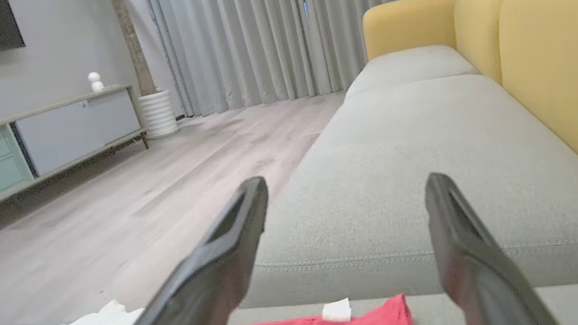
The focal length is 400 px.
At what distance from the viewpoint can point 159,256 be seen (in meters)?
1.426

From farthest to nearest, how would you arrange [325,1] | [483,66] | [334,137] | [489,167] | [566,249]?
[325,1] → [483,66] → [334,137] → [489,167] → [566,249]

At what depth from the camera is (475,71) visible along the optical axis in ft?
4.890

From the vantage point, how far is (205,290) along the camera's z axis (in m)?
0.079

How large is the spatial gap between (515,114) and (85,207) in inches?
81.16

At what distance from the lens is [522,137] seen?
688 mm

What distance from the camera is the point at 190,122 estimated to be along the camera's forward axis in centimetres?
392.6

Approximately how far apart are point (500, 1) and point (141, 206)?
176.0 cm

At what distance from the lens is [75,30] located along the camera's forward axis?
3095mm

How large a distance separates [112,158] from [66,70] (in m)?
0.691

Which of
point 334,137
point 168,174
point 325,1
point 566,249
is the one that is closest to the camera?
point 566,249

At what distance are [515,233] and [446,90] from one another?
79.1 centimetres

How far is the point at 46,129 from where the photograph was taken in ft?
7.797

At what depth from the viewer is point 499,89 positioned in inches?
42.12

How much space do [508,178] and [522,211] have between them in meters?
0.082

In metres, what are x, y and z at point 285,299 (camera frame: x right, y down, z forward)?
(-0.003, 0.183, 0.537)

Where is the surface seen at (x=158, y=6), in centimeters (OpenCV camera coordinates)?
(-122.4, -148.7, 390.6)

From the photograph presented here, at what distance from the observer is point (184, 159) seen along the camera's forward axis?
262.4 cm

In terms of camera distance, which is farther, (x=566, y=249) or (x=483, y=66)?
(x=483, y=66)

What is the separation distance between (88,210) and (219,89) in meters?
2.172

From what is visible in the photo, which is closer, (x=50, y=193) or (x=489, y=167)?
(x=489, y=167)

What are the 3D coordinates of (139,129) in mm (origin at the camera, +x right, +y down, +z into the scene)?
(-1101, -250, 3106)

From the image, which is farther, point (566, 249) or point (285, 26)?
point (285, 26)
